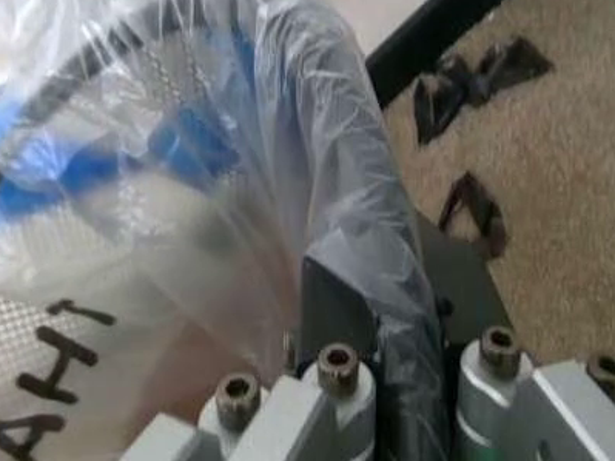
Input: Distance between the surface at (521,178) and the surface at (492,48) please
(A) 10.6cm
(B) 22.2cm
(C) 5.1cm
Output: (A) 10.6cm
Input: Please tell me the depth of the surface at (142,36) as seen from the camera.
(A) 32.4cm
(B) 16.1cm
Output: (B) 16.1cm
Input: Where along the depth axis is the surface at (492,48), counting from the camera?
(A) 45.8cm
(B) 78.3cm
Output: (A) 45.8cm
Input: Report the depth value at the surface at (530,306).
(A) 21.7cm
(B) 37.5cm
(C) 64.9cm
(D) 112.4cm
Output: (B) 37.5cm
